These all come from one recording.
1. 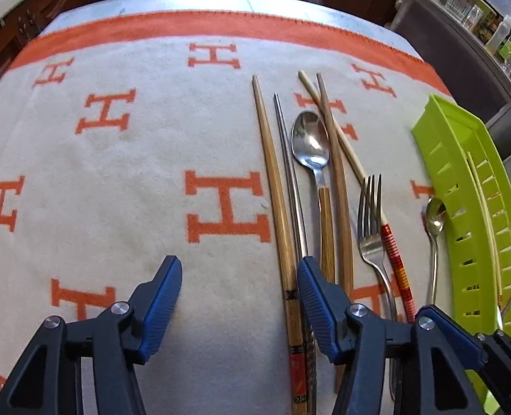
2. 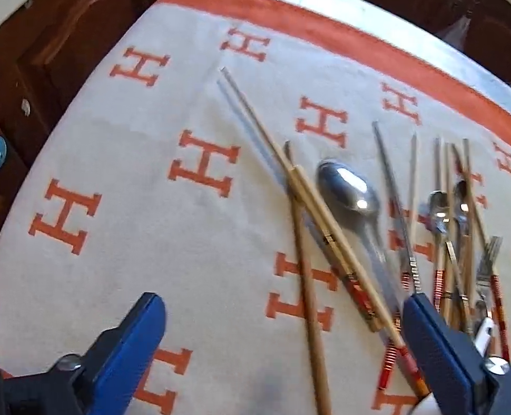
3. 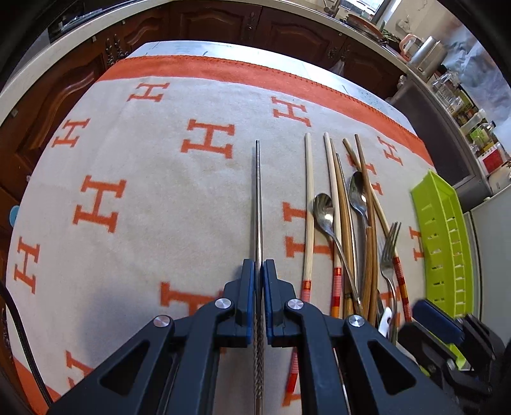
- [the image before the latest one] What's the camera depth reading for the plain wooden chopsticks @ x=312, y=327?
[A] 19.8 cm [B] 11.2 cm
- [A]
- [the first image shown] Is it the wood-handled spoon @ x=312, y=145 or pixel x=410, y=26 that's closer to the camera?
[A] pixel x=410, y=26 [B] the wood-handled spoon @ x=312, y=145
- [B]
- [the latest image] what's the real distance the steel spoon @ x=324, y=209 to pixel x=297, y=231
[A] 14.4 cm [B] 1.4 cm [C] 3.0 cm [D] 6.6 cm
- [C]
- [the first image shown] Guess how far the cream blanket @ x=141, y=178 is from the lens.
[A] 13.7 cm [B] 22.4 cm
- [A]
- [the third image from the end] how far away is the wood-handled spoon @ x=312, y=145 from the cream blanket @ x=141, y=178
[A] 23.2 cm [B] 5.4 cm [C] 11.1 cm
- [C]
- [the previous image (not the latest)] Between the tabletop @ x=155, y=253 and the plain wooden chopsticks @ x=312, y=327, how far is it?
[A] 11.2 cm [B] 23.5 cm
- [A]
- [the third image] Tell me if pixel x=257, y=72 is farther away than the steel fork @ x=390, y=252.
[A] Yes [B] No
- [A]
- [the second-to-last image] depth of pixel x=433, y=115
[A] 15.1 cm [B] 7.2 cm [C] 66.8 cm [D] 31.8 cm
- [D]
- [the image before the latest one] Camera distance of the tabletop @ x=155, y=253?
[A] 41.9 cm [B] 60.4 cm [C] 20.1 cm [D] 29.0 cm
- [C]
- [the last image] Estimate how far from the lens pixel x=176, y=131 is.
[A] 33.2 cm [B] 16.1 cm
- [B]
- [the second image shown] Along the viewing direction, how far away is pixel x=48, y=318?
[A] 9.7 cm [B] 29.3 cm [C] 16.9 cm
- [C]
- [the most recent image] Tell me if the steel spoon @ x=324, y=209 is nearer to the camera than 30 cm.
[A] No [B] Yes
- [B]
